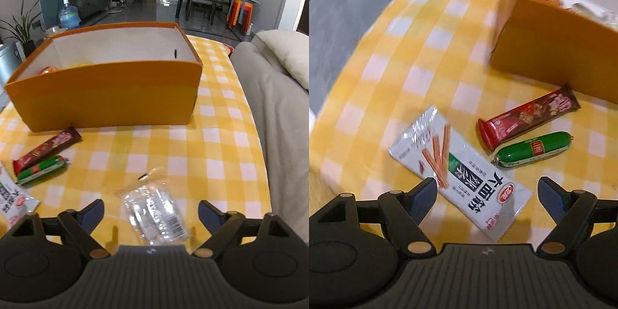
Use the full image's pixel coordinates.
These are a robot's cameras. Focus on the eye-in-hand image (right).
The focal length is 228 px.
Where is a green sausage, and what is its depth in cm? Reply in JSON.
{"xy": [532, 151], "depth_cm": 22.1}
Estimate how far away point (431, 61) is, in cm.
24.8
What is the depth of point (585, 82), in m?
0.25
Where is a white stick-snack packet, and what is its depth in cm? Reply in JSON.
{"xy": [458, 170], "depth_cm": 21.0}
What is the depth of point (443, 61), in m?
0.25
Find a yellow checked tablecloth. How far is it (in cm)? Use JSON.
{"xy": [425, 45], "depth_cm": 25.1}
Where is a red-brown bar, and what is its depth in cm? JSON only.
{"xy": [525, 115], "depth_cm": 23.8}
